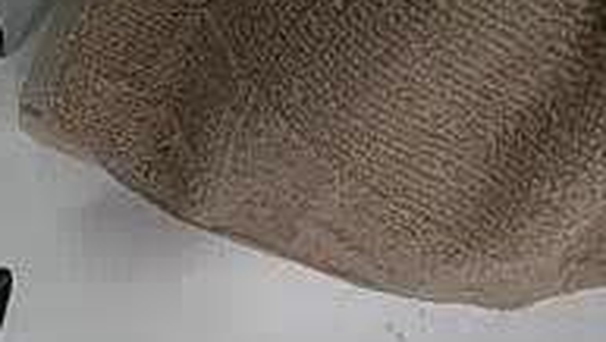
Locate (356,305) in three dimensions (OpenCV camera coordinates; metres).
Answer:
(0.018, 0.047, 0.239)

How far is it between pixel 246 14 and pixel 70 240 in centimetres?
10.9

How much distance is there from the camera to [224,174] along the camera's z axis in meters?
0.17

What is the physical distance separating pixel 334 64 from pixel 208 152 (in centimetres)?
4.2

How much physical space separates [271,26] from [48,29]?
0.06m

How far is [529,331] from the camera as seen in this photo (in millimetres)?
246

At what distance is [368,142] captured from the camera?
0.521 ft

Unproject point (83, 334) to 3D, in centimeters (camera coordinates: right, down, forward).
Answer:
(-8.2, 6.1, 24.9)

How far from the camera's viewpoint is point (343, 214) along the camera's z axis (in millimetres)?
176

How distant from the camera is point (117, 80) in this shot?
176mm

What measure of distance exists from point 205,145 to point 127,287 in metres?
0.09

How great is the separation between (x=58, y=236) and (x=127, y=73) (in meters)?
0.08

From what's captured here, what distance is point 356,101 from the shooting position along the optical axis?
0.15 metres

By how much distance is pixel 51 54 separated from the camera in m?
0.18

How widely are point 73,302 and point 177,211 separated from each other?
0.08 metres

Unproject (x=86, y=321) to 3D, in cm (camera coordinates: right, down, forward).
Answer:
(-7.9, 5.5, 24.5)

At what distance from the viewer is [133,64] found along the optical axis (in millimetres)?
174

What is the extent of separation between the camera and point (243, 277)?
23.2 cm
